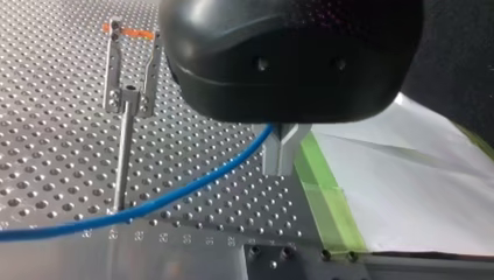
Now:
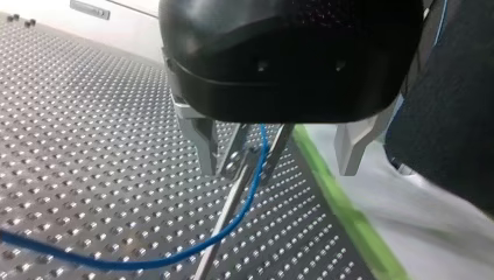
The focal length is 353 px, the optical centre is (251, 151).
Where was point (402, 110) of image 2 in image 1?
hidden
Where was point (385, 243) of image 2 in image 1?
[325, 160]
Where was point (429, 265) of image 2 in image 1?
[364, 178]
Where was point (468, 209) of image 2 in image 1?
[441, 124]
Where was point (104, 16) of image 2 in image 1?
out of view
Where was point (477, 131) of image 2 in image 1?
[455, 44]
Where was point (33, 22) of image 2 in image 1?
out of view
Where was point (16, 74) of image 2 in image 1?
out of view
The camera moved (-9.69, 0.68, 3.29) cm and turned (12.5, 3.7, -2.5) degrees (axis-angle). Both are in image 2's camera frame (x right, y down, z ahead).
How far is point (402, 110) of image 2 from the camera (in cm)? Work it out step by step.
Same point in image 1: hidden, so can't triangulate
Depth by eye: about 88.1 cm
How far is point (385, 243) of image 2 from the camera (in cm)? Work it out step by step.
Same point in image 1: (325, 160)
Lens distortion: small
Corrected for the turn = (325, 160) rotated by (-12.5, -3.7, 2.5) degrees = (301, 241)
Parallax in x = 301 - 385 = -84 px
Pixels from centre = 301 - 251 = 50 px
Depth = (focal length * move right - pixels from centre * move ahead) / parallax = (353 * (-9.69) - 50 * 3.29) / (-84) = (-3420.57 - 164.5) / (-84) = -3585.07 / (-84) = 42.7 cm
